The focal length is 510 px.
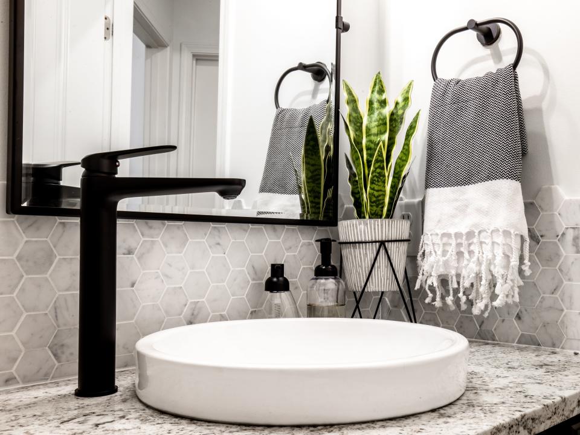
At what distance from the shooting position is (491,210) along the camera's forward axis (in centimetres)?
101

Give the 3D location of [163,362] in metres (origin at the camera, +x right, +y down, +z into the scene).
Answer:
(-0.14, 0.16, 0.56)

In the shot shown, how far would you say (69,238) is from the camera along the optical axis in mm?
770

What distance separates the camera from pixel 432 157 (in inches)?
44.9

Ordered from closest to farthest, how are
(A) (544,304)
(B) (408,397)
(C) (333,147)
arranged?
(B) (408,397) < (A) (544,304) < (C) (333,147)

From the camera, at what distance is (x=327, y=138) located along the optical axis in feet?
3.93

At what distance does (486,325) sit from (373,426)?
26.6 inches

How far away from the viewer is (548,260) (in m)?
1.02

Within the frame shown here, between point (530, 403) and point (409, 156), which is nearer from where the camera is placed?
point (530, 403)

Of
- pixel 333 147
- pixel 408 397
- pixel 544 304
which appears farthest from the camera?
pixel 333 147

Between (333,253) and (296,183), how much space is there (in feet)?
0.72

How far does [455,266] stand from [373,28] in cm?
68

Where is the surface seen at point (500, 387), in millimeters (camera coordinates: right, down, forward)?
(289, 234, 696)

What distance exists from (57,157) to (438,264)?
0.77 m

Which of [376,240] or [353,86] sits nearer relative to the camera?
[376,240]

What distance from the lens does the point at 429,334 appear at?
786 mm

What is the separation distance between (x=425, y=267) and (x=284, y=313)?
13.1 inches

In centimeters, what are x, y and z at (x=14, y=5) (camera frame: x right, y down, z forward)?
(-39, -30, 72)

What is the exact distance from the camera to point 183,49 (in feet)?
3.04

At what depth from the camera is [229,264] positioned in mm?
996

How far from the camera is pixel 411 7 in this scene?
1313mm

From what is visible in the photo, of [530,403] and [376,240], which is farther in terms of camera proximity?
[376,240]

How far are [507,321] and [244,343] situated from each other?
59cm
